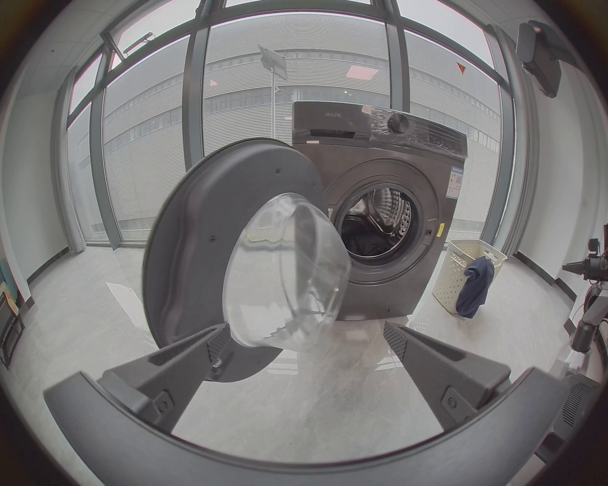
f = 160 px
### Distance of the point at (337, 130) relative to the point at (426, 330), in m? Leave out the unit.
0.924

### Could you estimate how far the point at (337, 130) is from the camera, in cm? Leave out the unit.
37.5

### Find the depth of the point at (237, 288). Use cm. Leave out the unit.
19.1

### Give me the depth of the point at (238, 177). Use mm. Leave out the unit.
162

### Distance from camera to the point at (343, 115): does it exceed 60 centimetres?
no

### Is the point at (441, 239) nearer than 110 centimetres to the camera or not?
yes

